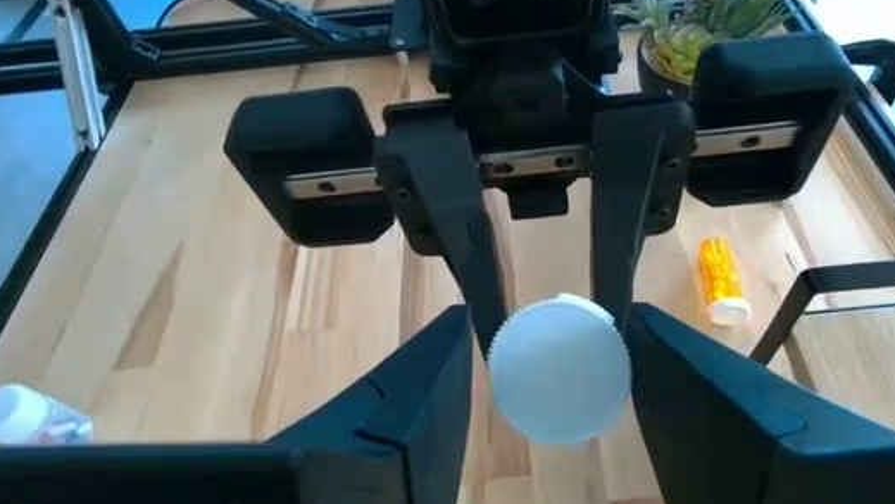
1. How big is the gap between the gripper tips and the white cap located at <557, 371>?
0.011 meters.
